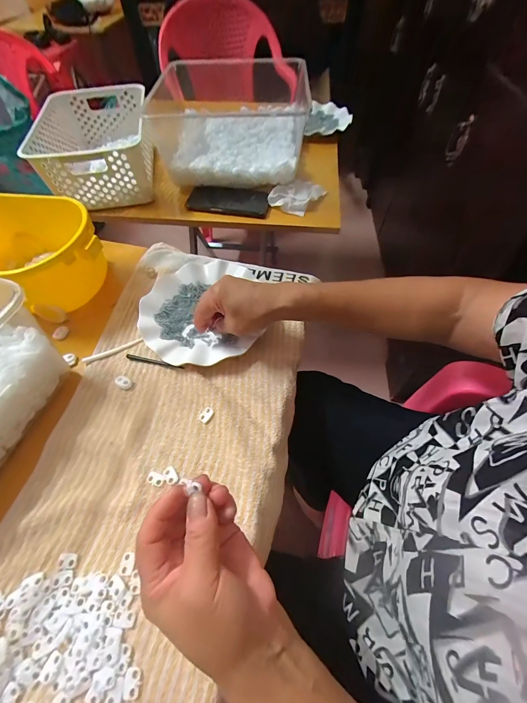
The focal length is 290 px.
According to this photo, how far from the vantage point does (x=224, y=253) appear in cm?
120.6

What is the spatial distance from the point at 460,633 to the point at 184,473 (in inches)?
10.06

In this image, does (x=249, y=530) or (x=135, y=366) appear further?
(x=135, y=366)

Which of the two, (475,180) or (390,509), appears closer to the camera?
(390,509)

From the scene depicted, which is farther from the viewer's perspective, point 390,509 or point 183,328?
point 183,328

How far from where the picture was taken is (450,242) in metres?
1.11

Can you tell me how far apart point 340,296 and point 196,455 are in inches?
9.68

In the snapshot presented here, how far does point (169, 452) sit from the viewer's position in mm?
338

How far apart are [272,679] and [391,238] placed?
123.2 cm

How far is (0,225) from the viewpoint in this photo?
0.49 metres

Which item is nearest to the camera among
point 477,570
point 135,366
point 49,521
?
point 477,570

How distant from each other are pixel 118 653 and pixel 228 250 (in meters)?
1.16

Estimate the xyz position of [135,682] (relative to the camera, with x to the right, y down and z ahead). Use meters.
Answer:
(-0.105, 0.270, 0.240)

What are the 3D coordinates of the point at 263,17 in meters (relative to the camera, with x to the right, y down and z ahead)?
(0.001, -1.094, 0.967)

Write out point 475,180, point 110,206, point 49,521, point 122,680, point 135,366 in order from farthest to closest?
1. point 475,180
2. point 110,206
3. point 135,366
4. point 49,521
5. point 122,680

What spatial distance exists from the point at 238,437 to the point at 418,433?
20.1 centimetres

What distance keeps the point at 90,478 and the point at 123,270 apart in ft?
1.13

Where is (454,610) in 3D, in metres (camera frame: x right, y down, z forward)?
(0.116, 0.157, 0.179)

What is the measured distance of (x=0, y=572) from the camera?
0.28 meters

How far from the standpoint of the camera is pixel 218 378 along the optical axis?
1.268ft

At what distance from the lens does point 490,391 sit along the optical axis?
1.187 ft

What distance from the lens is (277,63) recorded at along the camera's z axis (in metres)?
1.03

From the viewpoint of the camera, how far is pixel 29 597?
0.884 ft
